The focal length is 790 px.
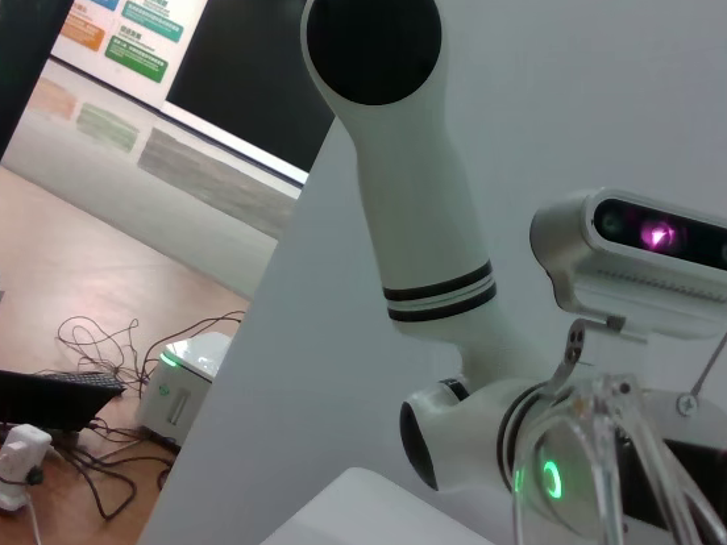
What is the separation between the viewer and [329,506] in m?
0.600

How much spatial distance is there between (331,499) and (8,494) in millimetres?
1336

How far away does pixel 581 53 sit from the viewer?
65.5 cm

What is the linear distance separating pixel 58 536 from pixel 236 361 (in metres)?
1.175

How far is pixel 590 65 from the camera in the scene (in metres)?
0.653

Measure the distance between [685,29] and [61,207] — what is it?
3.661 metres

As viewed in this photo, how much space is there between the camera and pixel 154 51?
5.435 m

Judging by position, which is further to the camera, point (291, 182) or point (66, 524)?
point (291, 182)

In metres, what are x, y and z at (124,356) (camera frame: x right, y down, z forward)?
(-0.786, 0.276, 2.667)

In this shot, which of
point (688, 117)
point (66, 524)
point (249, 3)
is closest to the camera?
point (688, 117)

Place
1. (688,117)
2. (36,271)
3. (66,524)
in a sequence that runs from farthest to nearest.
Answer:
(36,271)
(66,524)
(688,117)

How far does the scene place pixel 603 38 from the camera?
649 mm

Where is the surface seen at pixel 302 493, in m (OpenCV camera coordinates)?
(-0.057, 0.207, 0.751)

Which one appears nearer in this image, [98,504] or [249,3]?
[98,504]

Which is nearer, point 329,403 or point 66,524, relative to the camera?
point 329,403

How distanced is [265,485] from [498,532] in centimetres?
22.4

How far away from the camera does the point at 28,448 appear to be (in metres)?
1.709

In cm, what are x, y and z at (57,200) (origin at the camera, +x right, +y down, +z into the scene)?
(-147.1, -34.6, 392.1)

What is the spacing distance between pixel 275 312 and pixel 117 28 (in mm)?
5255

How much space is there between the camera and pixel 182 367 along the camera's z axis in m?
2.194

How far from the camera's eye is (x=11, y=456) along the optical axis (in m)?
1.702

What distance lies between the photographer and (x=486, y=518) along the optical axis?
695mm

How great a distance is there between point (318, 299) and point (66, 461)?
146.7 cm
